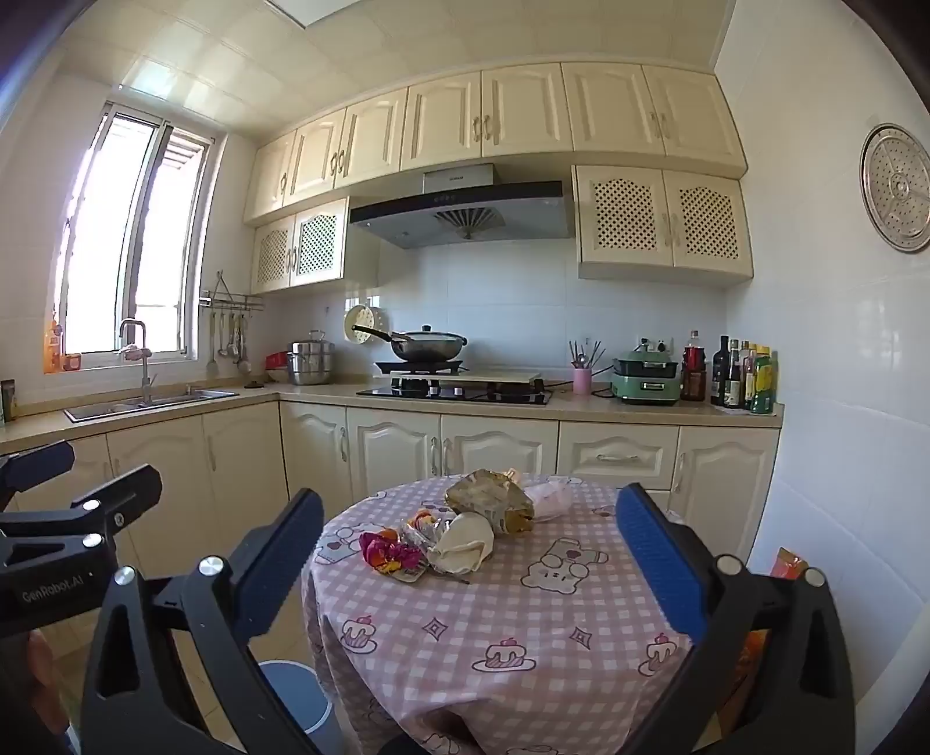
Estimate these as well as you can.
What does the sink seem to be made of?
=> The sink seems to be made of stainless steel.
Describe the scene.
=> This is a bright kitchen with cream cabinets, a sink by the window, and a cooktop under a range hood. In front is a table with a checked cloth and some crumpled wrappers on it. Bottles and a green appliance stand on the counter at the right.
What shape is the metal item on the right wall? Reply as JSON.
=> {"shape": "round"}
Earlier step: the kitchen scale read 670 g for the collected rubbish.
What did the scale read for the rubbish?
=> The scale read 670 g.
Width of the crumpled brown paper bag at (492, 500) please. Measure in cm. Return JSON.
=> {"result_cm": 6.6}
